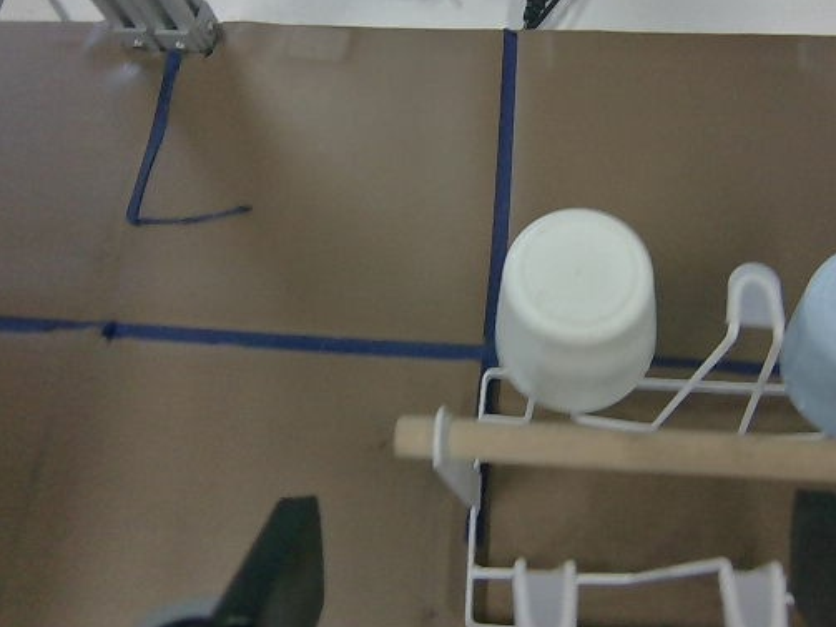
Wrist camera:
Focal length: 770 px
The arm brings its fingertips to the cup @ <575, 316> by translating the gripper 2 centimeters to the right, 1 centimeter up and 13 centimeters forward.
